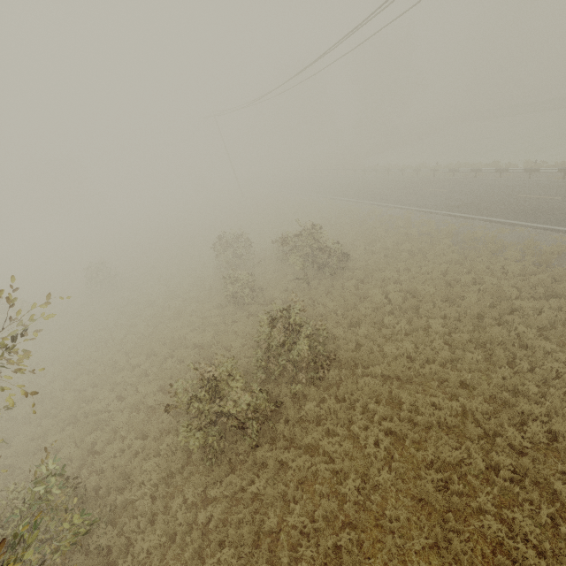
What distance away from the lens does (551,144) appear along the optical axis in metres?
28.6

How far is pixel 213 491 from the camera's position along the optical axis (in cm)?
798

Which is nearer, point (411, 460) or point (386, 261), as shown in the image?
point (411, 460)

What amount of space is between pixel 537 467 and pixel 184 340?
46.9ft

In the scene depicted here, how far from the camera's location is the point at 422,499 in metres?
6.92

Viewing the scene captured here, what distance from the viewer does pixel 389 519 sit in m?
6.73

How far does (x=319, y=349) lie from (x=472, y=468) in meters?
5.47

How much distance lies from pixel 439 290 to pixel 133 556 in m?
14.3

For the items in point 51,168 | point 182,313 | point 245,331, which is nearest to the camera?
point 245,331

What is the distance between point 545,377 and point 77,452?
15.7 metres

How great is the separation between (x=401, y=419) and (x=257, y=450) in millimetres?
4466

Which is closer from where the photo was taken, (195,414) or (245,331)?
(195,414)

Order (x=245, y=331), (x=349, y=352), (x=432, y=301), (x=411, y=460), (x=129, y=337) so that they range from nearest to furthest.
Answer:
(x=411, y=460)
(x=349, y=352)
(x=432, y=301)
(x=245, y=331)
(x=129, y=337)

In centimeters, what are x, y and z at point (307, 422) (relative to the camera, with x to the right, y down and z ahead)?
(81, 466, 948)

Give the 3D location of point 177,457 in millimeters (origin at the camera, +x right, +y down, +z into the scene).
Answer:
(-3443, 5690, 9219)

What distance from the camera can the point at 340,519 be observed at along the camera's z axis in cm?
693

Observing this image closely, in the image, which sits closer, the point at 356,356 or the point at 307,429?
the point at 307,429

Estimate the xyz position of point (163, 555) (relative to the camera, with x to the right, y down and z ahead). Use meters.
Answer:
(-3.12, 7.11, 7.37)

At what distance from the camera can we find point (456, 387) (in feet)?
28.5

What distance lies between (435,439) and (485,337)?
4.22 metres
